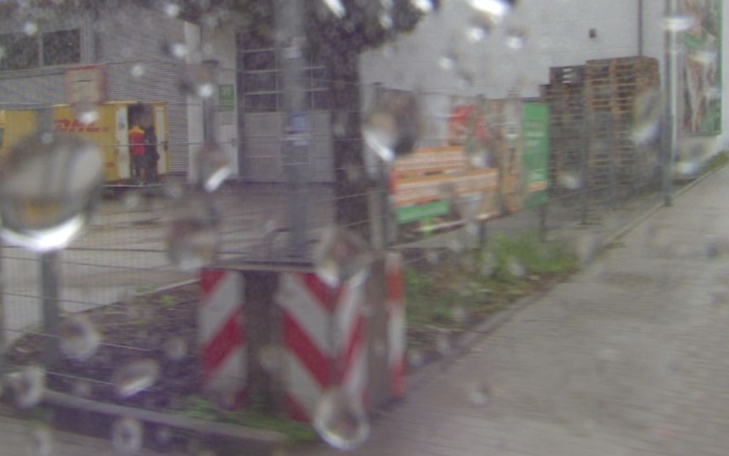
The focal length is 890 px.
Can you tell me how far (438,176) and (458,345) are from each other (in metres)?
2.45

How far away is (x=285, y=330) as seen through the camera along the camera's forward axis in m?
4.30

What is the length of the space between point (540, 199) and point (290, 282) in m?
7.58

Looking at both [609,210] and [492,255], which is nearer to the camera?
[492,255]

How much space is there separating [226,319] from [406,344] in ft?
5.35

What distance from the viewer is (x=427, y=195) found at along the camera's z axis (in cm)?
798

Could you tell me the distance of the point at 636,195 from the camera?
18205 millimetres

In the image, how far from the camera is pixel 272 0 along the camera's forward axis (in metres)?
7.84

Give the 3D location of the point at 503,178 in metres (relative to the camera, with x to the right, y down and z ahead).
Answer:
(1.51, -0.53, 9.99)

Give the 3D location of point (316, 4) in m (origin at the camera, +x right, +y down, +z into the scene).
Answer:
(-0.43, -1.83, 7.53)

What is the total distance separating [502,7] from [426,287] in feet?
59.7

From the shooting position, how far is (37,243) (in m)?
5.25

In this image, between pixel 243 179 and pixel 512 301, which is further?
pixel 243 179

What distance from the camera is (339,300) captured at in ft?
14.4

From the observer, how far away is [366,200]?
838cm

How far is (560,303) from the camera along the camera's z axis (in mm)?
7648

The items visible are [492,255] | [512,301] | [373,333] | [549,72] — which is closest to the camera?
[373,333]

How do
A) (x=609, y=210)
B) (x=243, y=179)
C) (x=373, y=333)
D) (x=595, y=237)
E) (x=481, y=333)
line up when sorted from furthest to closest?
(x=243, y=179) > (x=609, y=210) > (x=595, y=237) > (x=481, y=333) > (x=373, y=333)

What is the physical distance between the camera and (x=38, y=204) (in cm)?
520

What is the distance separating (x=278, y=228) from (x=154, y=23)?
16.9 meters

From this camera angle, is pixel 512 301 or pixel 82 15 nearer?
pixel 512 301

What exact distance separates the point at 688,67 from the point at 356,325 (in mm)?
22808

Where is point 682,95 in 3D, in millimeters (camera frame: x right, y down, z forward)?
(8017, -3272, 23483)
